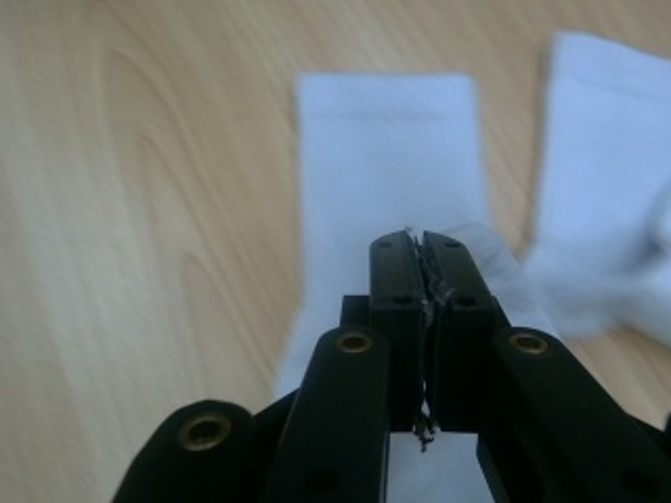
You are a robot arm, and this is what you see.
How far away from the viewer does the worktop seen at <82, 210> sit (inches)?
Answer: 6.4 inches
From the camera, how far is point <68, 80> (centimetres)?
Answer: 17.6 centimetres
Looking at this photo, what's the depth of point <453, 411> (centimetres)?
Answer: 7.9 centimetres
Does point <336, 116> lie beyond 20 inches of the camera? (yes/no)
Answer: no
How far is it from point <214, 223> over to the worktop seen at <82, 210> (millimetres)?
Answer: 44 millimetres
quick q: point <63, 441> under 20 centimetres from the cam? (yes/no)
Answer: yes
